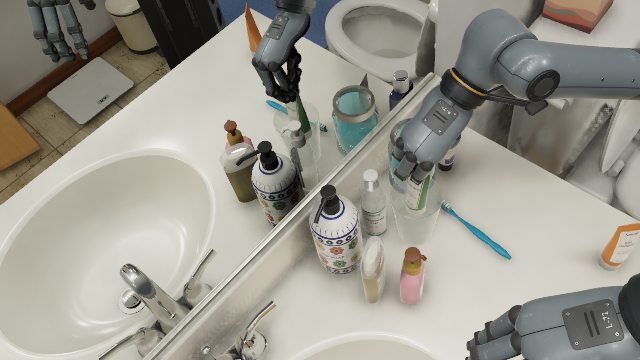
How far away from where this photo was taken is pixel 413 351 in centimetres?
90.0

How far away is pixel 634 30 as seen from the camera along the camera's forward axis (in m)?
1.21

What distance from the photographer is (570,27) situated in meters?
1.24

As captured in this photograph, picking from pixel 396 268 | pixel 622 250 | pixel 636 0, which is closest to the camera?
pixel 622 250

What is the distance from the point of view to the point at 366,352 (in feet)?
3.06

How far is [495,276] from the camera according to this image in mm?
935

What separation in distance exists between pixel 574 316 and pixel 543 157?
3.618 ft

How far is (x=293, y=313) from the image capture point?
0.94 meters

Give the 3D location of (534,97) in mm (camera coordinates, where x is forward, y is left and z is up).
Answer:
(661, -252, 97)

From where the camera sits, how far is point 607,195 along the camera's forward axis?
58.95 inches

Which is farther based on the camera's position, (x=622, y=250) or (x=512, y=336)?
(x=622, y=250)

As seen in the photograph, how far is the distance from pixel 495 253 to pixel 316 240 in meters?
0.31

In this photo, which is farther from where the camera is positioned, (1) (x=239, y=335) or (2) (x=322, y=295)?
(2) (x=322, y=295)

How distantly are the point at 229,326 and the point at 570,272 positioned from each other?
567 mm

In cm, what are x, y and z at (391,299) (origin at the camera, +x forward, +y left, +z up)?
(93.6, -11.9, -19.9)

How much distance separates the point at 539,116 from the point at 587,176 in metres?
0.30

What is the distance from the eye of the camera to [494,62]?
27.03 inches

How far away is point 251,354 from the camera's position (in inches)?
34.46

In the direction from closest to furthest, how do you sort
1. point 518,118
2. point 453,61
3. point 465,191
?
point 465,191 < point 453,61 < point 518,118

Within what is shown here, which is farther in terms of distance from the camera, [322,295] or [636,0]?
[636,0]

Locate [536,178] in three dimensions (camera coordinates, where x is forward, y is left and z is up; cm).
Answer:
(102.7, -39.6, 0.3)

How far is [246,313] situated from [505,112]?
993 mm

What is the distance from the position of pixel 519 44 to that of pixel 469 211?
40.7cm
